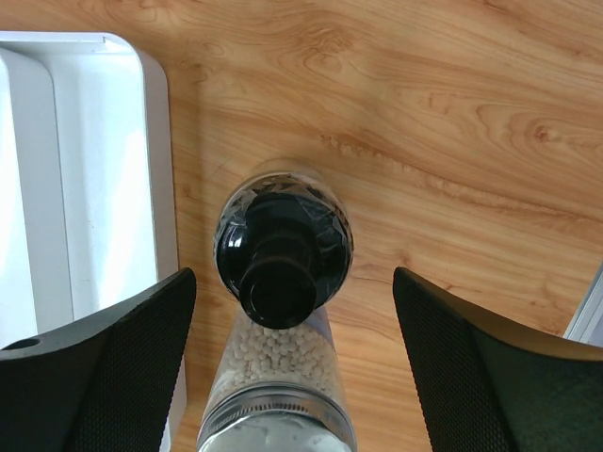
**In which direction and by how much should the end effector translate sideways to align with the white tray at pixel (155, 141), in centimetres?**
8.1 centimetres to the left

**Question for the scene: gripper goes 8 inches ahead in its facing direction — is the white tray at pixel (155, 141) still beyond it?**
nope

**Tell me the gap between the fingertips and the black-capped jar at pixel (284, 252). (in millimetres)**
34 millimetres

